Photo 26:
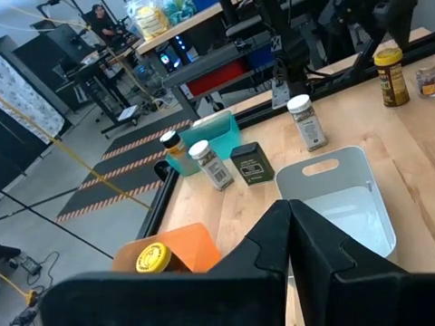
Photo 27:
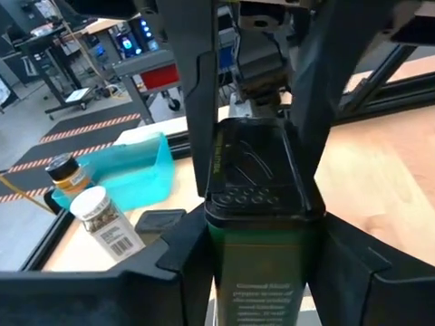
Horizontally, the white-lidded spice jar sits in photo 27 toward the left.
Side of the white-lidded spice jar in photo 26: right.
